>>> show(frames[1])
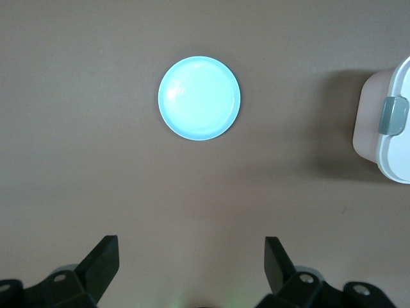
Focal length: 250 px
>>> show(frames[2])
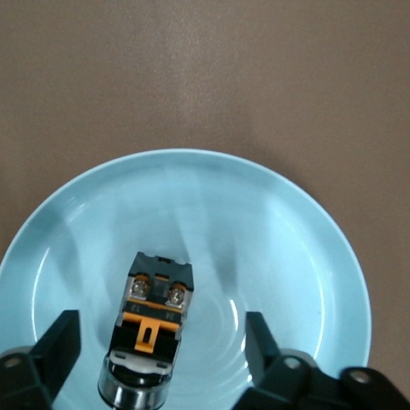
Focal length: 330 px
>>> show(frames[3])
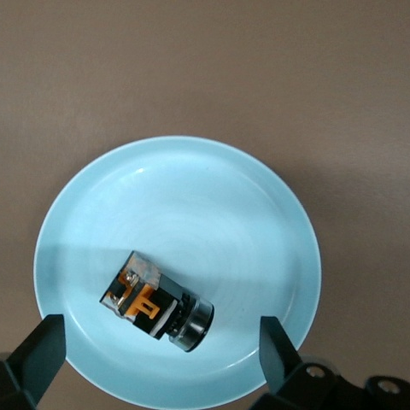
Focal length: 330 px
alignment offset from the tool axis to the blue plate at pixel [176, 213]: Right: 6 mm; up: 53 mm
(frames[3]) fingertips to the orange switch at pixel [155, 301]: Left: 6 mm; up: 3 mm; forward: 36 mm
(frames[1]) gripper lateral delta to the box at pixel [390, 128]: Right: 328 mm
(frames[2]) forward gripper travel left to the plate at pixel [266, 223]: 6 mm
